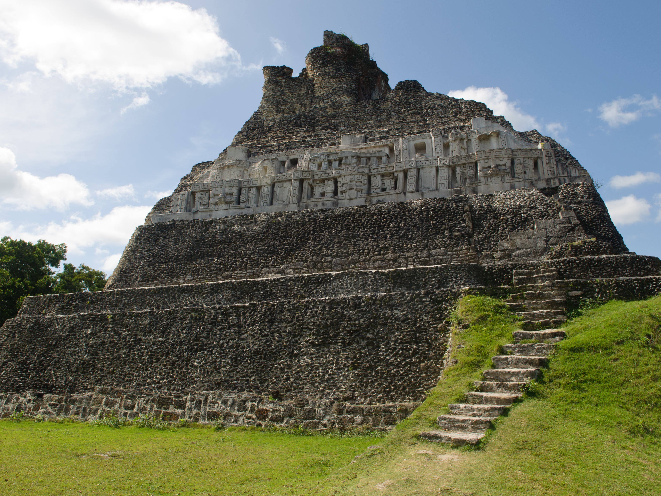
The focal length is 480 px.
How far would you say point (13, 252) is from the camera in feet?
86.0

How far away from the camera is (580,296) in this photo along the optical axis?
28.5 feet

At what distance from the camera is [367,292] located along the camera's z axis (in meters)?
10.2

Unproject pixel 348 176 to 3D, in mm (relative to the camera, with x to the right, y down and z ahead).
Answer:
(586, -2350, 15813)

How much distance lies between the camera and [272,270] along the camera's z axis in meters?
14.2

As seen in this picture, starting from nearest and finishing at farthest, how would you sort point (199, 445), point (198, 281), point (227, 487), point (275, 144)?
point (227, 487) → point (199, 445) → point (198, 281) → point (275, 144)

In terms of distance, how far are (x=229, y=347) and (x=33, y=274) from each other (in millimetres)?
21571

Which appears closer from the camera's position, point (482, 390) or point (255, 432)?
point (482, 390)

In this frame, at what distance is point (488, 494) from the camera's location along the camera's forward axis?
4.43 m

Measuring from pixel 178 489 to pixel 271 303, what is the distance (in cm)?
539

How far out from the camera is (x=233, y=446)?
7.87 meters

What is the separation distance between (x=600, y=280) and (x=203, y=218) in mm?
12367

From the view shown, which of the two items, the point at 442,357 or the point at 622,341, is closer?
the point at 622,341

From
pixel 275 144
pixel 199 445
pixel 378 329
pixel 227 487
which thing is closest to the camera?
pixel 227 487

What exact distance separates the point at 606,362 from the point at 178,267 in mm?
12278

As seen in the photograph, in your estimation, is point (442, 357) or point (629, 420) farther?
point (442, 357)

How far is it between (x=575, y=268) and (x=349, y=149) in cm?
951

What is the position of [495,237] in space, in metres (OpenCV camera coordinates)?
(4.33, -0.28, 12.61)

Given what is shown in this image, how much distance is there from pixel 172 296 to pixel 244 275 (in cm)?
249

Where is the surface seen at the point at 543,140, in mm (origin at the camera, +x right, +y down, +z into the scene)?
(6828, -3438, 15460)

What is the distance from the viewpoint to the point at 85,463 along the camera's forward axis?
22.6 feet

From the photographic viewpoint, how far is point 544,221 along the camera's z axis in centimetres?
1228

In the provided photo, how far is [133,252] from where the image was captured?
16.3m
